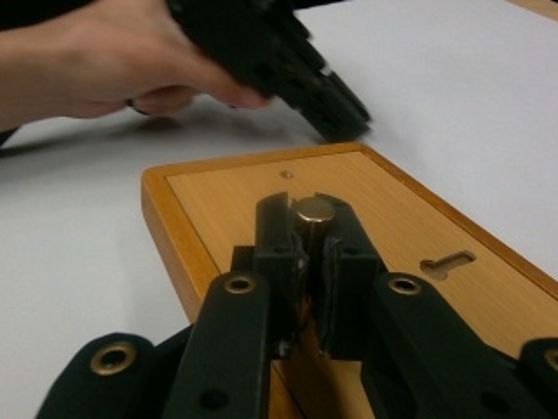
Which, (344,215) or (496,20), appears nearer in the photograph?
(344,215)

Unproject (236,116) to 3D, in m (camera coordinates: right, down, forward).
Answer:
(-0.032, -0.069, 0.280)

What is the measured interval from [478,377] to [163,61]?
0.195 metres

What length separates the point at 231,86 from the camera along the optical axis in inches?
8.17

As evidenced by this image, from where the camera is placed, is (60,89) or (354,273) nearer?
(354,273)

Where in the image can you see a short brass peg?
[313,210]

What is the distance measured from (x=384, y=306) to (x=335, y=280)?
13 mm

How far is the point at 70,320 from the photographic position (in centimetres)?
16.9

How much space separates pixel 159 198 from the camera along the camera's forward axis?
0.167 metres

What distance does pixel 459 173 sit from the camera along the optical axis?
231 mm

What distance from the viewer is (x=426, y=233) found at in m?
0.173

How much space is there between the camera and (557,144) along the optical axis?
24.8cm

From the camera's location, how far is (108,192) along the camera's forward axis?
227 mm

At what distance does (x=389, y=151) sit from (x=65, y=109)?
0.651 ft

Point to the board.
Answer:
[419, 229]

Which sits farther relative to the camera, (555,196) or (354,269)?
(555,196)

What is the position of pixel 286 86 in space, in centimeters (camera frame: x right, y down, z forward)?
(0.4, -6.7, 20.8)

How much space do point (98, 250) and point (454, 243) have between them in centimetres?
17.5

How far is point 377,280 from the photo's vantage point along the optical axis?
0.075 metres
